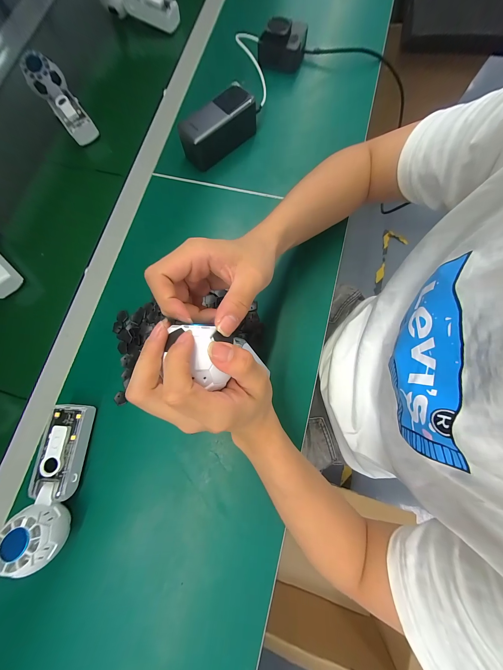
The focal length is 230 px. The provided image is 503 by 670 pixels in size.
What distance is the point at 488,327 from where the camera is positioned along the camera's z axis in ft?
0.596

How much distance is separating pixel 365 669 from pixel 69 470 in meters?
1.057

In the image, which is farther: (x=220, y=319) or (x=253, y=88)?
(x=253, y=88)

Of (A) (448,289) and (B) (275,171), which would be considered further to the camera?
(B) (275,171)

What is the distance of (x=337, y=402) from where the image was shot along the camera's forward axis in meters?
0.409

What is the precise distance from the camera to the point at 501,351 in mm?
164

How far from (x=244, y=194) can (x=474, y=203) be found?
0.308 m

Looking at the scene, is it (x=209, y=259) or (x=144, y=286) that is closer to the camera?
(x=209, y=259)

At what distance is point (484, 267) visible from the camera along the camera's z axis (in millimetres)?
187

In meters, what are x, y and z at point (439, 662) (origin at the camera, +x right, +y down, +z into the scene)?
(0.148, 0.257, 0.177)

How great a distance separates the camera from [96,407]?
0.315m

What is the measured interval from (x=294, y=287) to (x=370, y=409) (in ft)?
0.840

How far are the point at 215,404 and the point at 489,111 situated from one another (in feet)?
1.067

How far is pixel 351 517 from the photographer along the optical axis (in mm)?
260

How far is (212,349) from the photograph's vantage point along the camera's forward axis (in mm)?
149

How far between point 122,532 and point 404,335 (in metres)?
0.418

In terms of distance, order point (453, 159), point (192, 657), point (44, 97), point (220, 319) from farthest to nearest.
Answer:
point (44, 97) → point (192, 657) → point (453, 159) → point (220, 319)

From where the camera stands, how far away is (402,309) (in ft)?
1.017

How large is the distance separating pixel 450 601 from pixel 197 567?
254 millimetres

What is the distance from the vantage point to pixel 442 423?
7.81 inches

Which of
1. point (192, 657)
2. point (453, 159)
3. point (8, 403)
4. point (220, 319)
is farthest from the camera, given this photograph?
point (8, 403)

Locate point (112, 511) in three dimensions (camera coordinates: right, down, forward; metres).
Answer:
(-0.175, 0.223, 0.285)

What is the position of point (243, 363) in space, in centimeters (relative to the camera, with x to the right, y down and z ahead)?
(-0.5, 1.9, 15.5)
